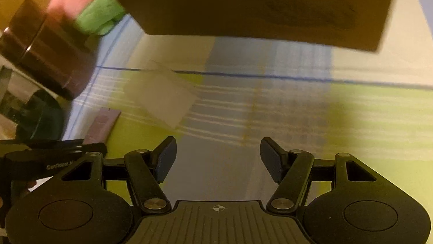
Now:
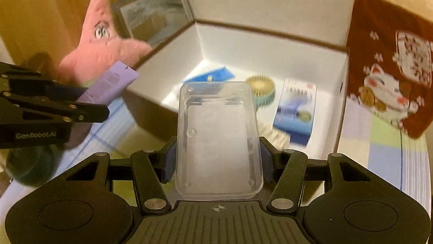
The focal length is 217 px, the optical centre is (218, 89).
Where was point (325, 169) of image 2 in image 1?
on the gripper
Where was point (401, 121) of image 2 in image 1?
out of view
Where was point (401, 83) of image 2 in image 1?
out of view
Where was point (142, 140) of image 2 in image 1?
[154, 45]
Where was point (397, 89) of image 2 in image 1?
out of view
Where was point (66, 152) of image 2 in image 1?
[75, 100]
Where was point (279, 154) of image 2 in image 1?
on the gripper
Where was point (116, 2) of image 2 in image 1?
out of view
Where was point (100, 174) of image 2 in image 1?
on the gripper
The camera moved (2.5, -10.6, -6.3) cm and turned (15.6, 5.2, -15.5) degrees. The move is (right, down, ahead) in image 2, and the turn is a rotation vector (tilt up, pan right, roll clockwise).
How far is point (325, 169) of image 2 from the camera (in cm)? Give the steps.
Same point in image 1: it moves with the camera, so can't triangulate
Depth ≈ 8.2 cm
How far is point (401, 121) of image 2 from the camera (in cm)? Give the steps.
Same point in image 1: out of view, so can't triangulate
Depth ≈ 29.9 cm
